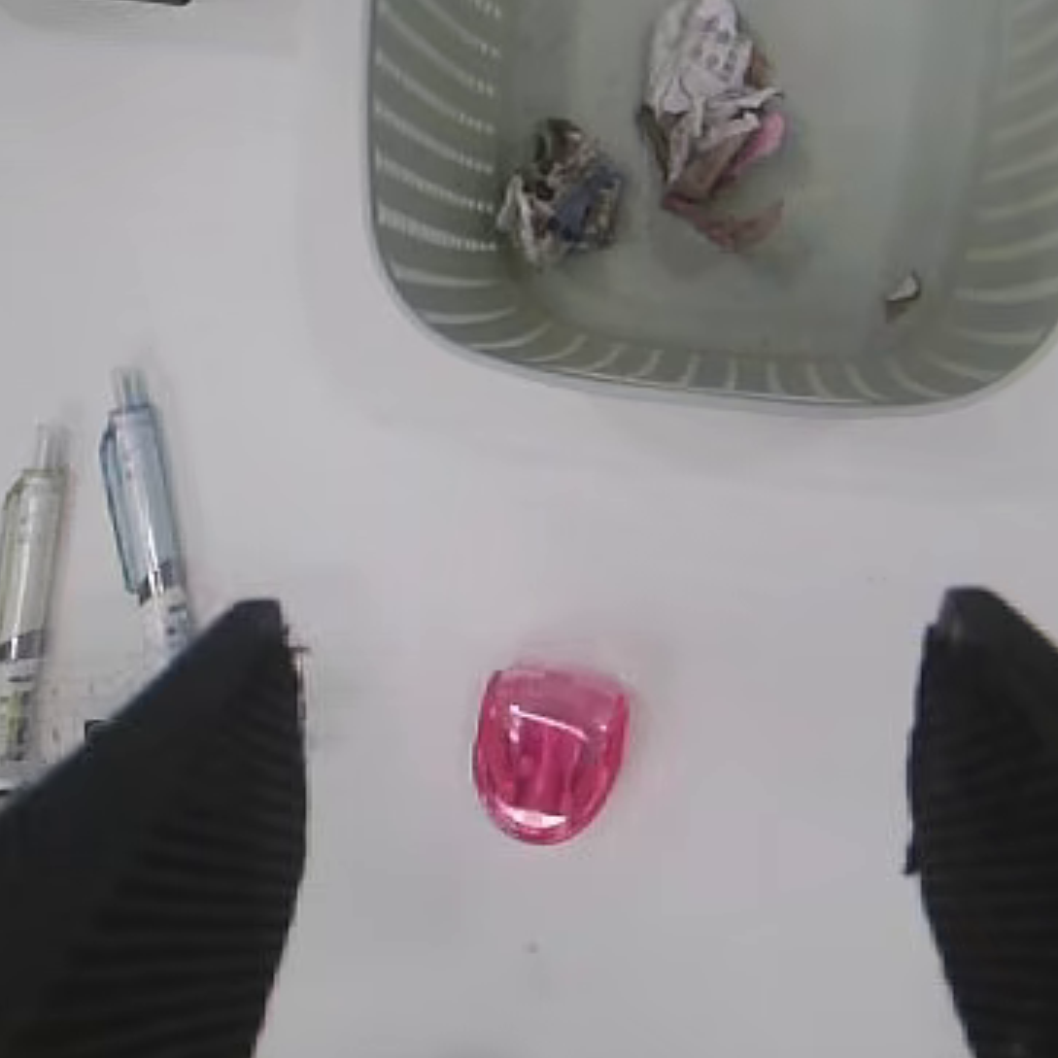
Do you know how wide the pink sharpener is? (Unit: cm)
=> 3.7 cm
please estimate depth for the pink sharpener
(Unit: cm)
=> 35.9 cm
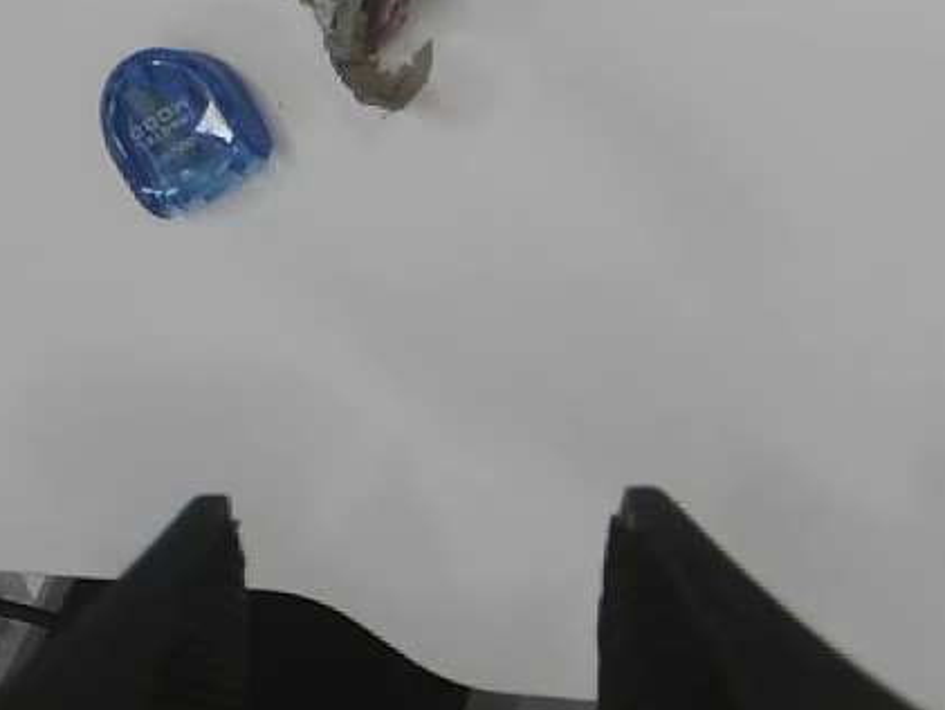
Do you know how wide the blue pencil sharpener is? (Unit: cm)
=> 3.8 cm
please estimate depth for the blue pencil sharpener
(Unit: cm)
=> 27.5 cm
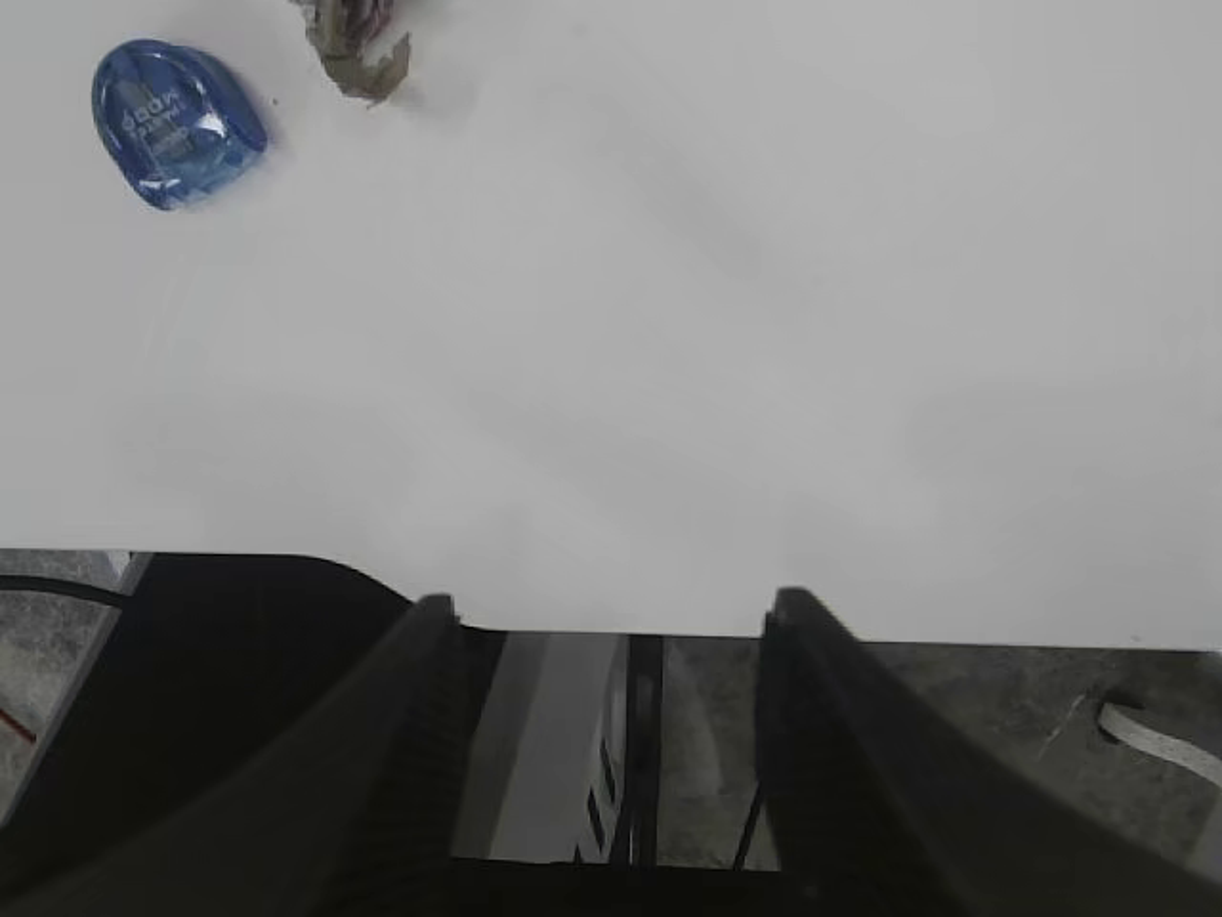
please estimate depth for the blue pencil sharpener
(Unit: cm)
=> 24.7 cm
